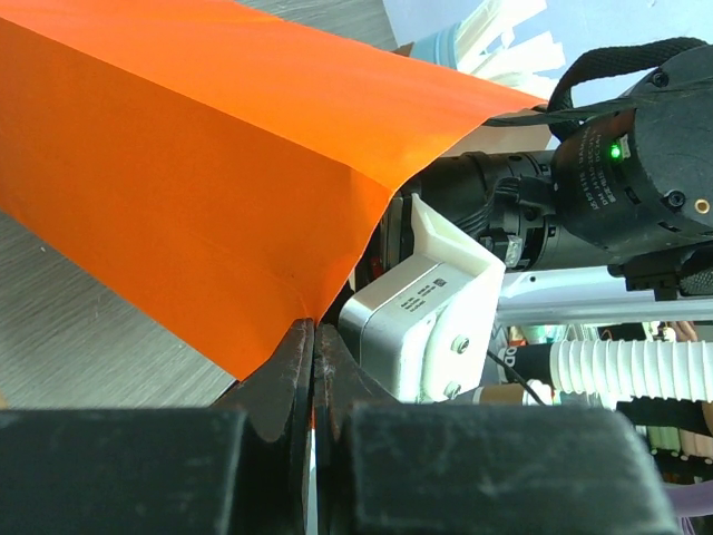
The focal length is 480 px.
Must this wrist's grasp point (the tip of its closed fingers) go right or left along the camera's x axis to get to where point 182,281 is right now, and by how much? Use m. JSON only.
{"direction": "left", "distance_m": 0.051}

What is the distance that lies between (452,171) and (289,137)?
0.10 m

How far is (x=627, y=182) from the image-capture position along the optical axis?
6.03 inches

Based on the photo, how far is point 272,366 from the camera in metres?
0.10

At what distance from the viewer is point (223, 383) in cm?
40.7

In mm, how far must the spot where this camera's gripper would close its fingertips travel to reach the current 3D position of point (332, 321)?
7

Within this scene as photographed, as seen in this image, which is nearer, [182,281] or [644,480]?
[644,480]

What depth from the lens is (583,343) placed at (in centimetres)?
80.8

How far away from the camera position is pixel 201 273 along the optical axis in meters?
0.17

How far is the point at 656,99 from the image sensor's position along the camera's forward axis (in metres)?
0.14

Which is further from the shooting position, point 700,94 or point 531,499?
point 700,94

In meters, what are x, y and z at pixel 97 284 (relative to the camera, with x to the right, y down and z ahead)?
(-0.185, 0.012, 0.329)

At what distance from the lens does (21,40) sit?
0.18 meters

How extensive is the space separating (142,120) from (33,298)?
20.6 cm

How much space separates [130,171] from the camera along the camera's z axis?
0.555 ft

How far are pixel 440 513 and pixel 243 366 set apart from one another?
150 millimetres

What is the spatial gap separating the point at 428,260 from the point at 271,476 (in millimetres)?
112

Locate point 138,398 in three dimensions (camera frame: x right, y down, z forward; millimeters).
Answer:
(-162, 97, 343)

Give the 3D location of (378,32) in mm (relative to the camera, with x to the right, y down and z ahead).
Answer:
(29, -332, 686)

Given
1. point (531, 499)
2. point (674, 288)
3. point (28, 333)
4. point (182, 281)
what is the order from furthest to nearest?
point (28, 333) → point (674, 288) → point (182, 281) → point (531, 499)

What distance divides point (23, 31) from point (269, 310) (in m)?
0.15

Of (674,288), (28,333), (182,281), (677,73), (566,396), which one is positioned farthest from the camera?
(566,396)

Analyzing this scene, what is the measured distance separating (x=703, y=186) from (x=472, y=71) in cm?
39.5

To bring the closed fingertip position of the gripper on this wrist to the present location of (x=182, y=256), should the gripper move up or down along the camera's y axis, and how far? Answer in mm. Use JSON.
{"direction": "up", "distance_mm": 23}

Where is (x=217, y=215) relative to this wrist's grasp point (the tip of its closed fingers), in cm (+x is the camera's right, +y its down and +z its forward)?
(-3.1, -3.5, 0.4)

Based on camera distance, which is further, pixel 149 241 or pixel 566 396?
pixel 566 396

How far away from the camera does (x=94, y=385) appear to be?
1.046ft
